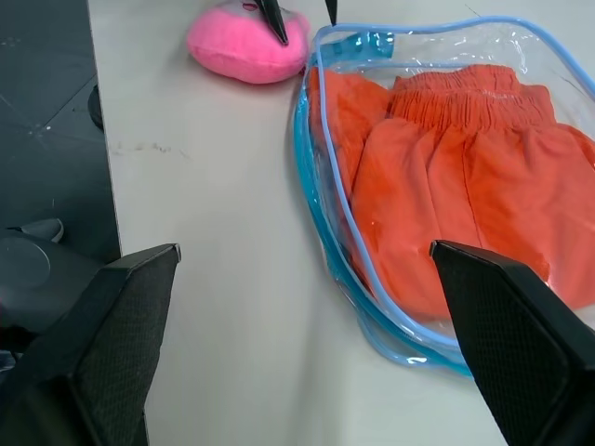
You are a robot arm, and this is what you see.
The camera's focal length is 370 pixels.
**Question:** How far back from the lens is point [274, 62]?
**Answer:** About 10.3 in.

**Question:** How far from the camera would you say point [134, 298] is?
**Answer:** About 2.8 in.

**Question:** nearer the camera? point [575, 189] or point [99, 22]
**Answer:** Point [575, 189].

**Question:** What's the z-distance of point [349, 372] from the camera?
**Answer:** About 7.6 in.

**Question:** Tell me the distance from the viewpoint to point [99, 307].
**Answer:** About 2.5 in.

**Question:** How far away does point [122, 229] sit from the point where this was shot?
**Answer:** About 8.7 in.

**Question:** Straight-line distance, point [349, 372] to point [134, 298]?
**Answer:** About 5.9 in.

